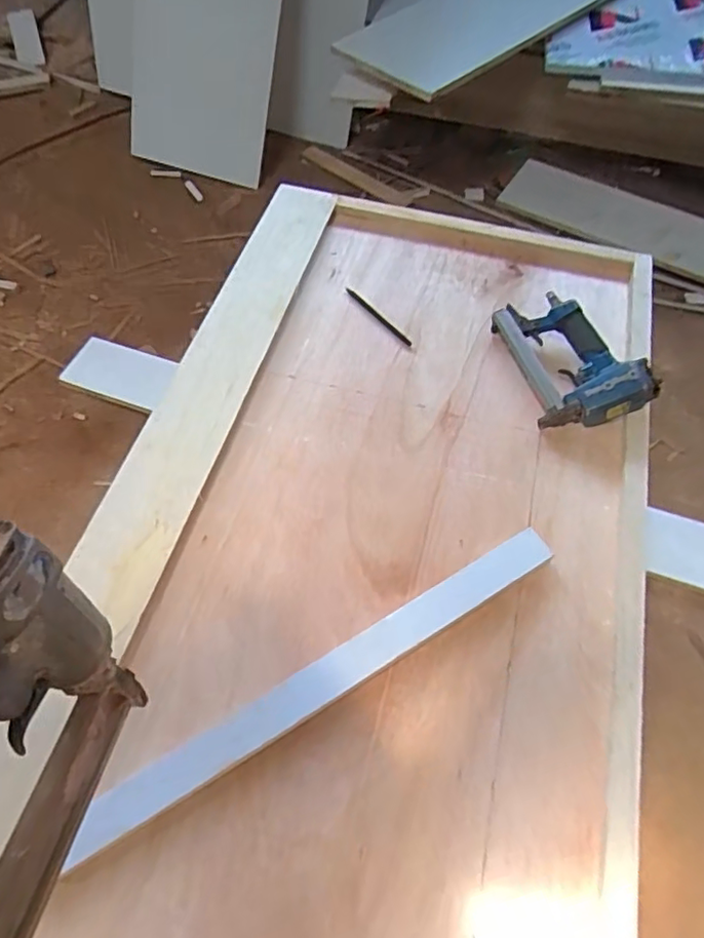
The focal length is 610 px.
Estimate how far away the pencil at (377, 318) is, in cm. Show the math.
Opposite edges: (345, 287), (412, 346)
Physical span across the line of sight ≈ 12.2 cm
Span in the image = √((412 − 345)² + (346 − 287)²) = 89 px
Depth = focal length × physical span ÷ span in the image = 610 × 12.2 ÷ 89 = 83.6 cm
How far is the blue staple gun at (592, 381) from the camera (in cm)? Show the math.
Opposite edges: (547, 293), (610, 421)
Physical span across the line of sight ≈ 18.0 cm
Span in the image = √((610 − 547)² + (421 − 293)²) = 143 px
Depth = focal length × physical span ÷ span in the image = 610 × 18.0 ÷ 143 = 76.8 cm
